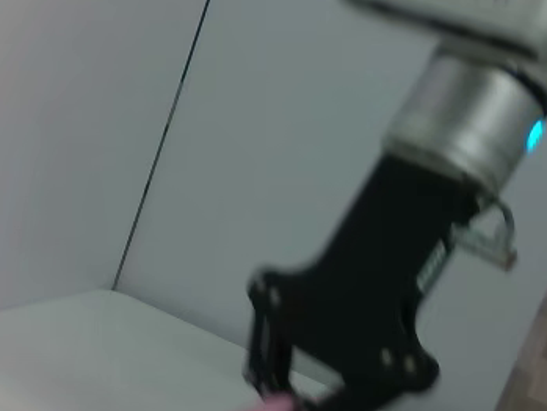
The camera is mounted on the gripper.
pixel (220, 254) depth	918 millimetres.
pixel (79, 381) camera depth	684 millimetres.
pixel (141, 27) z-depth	809 millimetres.
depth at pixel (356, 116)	871 millimetres.
